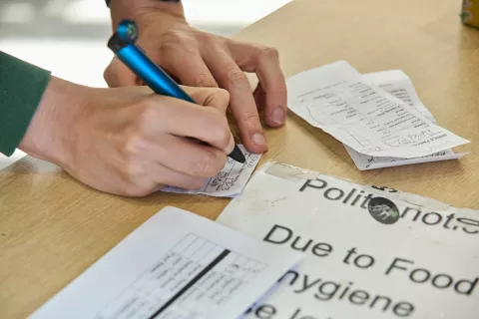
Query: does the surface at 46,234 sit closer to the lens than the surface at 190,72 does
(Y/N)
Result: Y
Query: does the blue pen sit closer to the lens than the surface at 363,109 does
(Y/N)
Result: Y
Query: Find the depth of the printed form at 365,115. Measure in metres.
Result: About 0.796 metres.
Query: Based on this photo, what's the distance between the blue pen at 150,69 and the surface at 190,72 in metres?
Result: 0.121 metres
